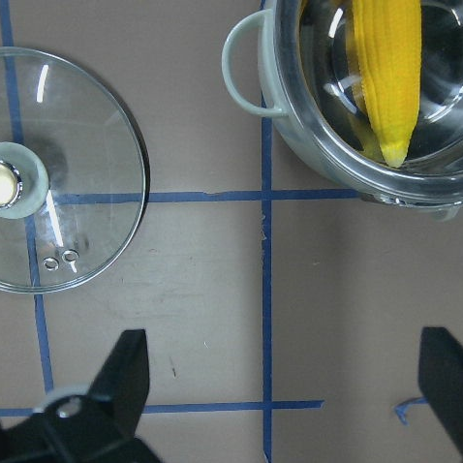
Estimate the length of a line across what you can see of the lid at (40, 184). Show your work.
Real span ~ 23.8 cm
Edge pixels: (40, 51), (40, 293)
Span in the image = 293 - 51 = 242 px
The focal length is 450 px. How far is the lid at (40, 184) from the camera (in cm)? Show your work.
Distance from the camera = focal length * real span / span in the image = 450 * 23.8 / 242 = 44.3 cm
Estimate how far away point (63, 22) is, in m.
0.420
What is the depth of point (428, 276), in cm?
48.1
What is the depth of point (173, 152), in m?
0.448
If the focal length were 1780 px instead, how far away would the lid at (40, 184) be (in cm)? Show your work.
Distance from the camera = focal length * real span / span in the image = 1780 * 23.8 / 242 = 175.1 cm
